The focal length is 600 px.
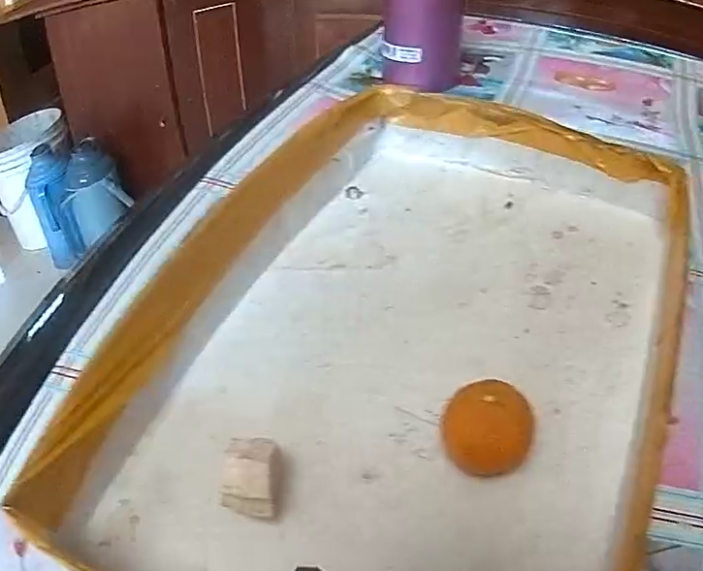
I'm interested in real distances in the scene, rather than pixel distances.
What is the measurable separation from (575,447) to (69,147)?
1.733 meters

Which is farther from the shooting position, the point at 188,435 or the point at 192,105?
the point at 192,105

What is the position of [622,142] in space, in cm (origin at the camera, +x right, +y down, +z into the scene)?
(18.6, -11.1, 39.2)

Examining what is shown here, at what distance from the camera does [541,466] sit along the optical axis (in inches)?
7.75

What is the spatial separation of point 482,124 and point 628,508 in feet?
0.757

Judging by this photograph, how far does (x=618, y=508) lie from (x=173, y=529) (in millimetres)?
158

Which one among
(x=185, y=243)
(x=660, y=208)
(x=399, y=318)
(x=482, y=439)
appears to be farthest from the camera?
(x=660, y=208)

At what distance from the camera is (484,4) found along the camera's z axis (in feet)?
3.931

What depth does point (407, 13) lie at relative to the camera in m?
0.431

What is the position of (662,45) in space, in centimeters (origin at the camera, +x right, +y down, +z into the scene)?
(61.7, -55.7, 109.3)

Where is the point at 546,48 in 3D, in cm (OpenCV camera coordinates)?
(16.9, -23.4, 52.0)

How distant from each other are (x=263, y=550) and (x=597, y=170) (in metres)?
0.258

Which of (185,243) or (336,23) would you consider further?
(336,23)

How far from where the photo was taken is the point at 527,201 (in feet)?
1.056

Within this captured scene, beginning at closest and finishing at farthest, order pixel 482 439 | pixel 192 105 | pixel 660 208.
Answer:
pixel 482 439
pixel 660 208
pixel 192 105

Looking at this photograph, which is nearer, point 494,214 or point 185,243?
point 185,243

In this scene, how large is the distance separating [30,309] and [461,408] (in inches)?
66.50

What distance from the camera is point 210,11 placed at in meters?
1.326

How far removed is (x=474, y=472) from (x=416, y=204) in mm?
168

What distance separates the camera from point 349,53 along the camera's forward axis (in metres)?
0.513

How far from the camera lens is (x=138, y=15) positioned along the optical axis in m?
1.295

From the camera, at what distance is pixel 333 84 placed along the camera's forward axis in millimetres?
470

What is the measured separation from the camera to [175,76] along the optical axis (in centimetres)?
139.7
